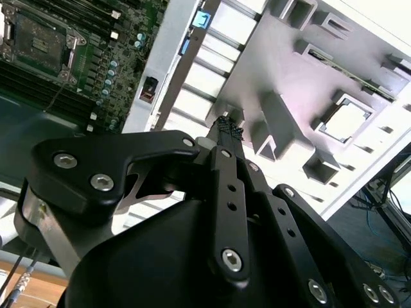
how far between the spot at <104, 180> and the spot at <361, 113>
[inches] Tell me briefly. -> About 14.7 in apart.
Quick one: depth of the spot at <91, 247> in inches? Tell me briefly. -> Roughly 2.6 in.
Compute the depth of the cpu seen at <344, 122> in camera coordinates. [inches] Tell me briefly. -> 13.9 in, roughly.
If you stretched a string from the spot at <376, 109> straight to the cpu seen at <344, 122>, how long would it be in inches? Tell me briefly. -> Close to 2.0 in.
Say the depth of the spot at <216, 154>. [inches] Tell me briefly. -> It's roughly 4.5 in from the lens.
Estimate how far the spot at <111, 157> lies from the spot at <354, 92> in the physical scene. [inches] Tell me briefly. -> Estimated: 14.3 in.
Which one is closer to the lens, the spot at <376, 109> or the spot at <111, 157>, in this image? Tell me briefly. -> Closer: the spot at <111, 157>
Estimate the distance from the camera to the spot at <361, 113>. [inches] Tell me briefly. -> Roughly 13.7 in from the viewpoint.
